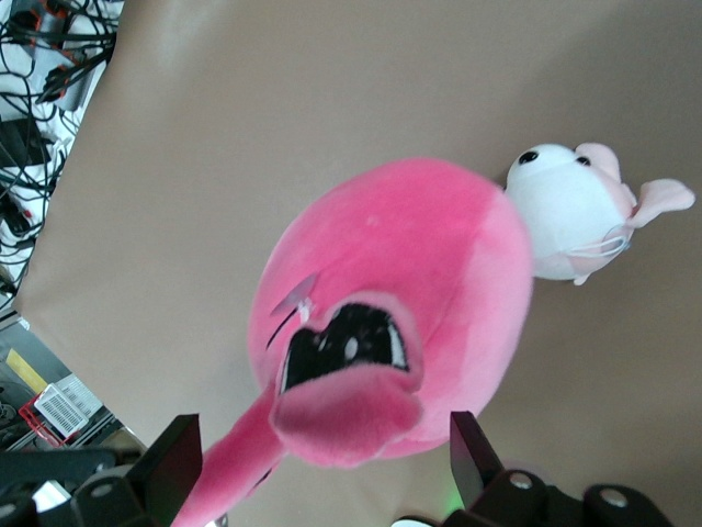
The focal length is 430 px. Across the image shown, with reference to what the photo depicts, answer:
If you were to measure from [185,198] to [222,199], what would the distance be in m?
0.077

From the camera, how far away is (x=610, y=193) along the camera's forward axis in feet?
1.050

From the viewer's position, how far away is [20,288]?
42.69 inches

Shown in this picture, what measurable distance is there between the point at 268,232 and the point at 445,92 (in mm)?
330

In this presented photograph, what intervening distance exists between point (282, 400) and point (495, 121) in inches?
16.36

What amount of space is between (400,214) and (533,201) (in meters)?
0.198

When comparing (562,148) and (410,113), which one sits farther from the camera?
(410,113)

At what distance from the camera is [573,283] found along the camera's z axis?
0.496m

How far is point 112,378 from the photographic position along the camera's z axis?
43.07 inches

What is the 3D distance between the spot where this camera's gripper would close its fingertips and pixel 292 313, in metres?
0.043

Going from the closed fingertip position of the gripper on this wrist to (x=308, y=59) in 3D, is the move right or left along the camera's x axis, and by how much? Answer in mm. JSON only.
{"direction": "left", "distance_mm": 43}

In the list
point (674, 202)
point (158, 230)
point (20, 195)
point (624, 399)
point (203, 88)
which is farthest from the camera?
point (20, 195)

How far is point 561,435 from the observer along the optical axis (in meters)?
0.598

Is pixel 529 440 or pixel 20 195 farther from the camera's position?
pixel 20 195

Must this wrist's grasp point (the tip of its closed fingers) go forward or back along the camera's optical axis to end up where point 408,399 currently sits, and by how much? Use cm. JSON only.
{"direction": "back", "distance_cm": 3.3}

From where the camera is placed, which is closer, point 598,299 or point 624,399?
point 598,299

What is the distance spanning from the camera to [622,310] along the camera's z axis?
489mm

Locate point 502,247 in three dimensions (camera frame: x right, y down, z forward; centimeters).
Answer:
(6.2, -0.7, 17.6)

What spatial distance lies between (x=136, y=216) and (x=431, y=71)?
0.581m

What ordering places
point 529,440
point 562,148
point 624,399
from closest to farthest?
point 562,148 → point 624,399 → point 529,440

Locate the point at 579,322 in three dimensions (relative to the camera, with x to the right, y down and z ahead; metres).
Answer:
(0.276, 0.070, 0.516)

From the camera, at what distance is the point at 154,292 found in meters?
0.847

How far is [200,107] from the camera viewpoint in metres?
0.601

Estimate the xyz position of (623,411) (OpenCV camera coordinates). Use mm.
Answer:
(350, 189, 544)

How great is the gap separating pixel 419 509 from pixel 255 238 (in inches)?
23.42

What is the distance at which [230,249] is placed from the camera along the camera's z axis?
70.2 centimetres

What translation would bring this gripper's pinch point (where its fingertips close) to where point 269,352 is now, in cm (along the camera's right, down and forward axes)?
(-2.2, -2.6, 0.2)
